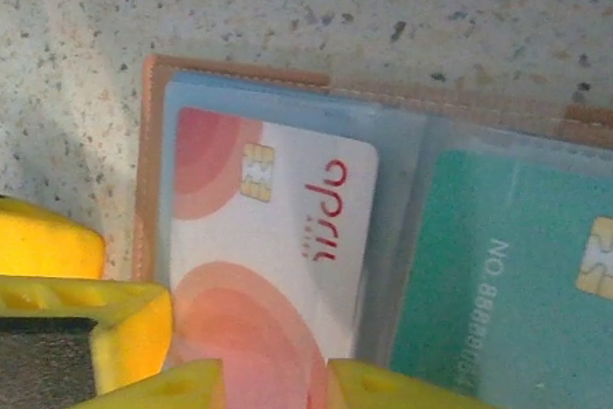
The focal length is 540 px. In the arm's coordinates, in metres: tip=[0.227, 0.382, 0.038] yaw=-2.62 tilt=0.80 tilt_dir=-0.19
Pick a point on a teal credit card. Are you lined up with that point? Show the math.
Teal credit card: pixel (553, 308)
Where the gripper would land, going straight down: (324, 363)
Offset right in the picture ≈ 0.041 m
Offset up in the picture ≈ 0.015 m
Picture right, in the arm's axes = (cos(yaw), sin(yaw)) = (cos(-2.62), sin(-2.62)) = (-0.867, -0.498)
Picture up, in the arm's axes = (-sin(yaw), cos(yaw)) = (0.498, -0.867)
Move = offset right × picture right + offset up × picture up = 0.041 × (-0.867, -0.498) + 0.015 × (0.498, -0.867) = (-0.028, -0.033) m
Goal = tip + move = (0.227, 0.382) + (-0.028, -0.033) = (0.199, 0.349) m
Distance to move = √((-0.028)² + (-0.033)²) = 0.043 m
Lined up (within 0.02 m)? 0.043 ≥ 0.02, so no
